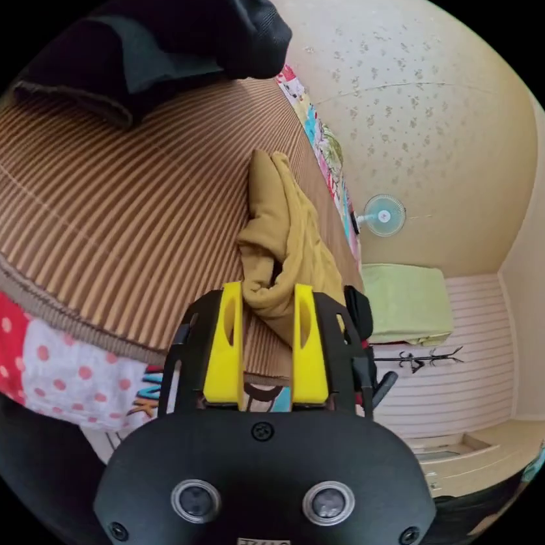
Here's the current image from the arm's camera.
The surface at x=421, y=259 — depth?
6.4 ft

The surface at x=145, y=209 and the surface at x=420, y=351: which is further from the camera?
the surface at x=420, y=351

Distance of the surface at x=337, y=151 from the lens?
3.5 ft

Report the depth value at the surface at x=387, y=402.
5.5 ft

